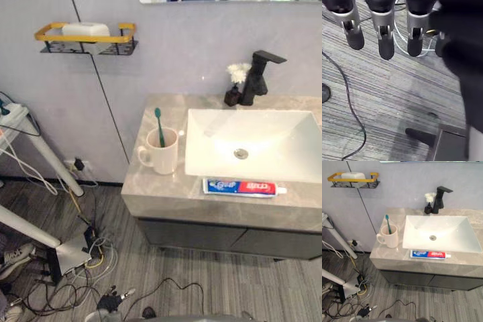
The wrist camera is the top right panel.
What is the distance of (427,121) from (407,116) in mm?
84

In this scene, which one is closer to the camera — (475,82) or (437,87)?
(475,82)

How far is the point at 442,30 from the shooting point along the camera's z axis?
0.228 feet

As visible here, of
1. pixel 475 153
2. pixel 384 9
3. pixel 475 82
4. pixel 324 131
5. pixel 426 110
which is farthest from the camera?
pixel 426 110

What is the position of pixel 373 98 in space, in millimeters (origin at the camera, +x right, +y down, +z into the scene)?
(-98, 62, 638)

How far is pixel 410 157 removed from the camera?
677mm

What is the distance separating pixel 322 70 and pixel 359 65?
0.113m

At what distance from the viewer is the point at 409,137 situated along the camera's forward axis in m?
0.679

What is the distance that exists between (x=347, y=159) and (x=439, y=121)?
353 millimetres

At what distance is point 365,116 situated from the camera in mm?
627

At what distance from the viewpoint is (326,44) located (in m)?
0.593

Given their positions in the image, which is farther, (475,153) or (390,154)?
(390,154)

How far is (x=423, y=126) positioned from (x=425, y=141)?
0.435 ft

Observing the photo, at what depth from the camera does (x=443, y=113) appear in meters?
0.730

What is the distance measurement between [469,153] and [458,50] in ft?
0.205

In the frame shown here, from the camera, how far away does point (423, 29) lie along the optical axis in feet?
0.538

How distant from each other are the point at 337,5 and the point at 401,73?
56.6 centimetres

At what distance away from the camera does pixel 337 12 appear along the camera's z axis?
0.410 feet

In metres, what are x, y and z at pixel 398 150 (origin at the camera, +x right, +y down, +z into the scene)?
(-0.012, 0.245, 0.664)

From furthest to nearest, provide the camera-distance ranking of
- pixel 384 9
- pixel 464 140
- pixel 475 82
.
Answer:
pixel 464 140 → pixel 384 9 → pixel 475 82

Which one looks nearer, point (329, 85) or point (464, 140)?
point (464, 140)

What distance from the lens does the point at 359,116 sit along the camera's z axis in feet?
2.037

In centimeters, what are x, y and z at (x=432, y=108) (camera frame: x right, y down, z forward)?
(11.6, 10.6, 71.6)
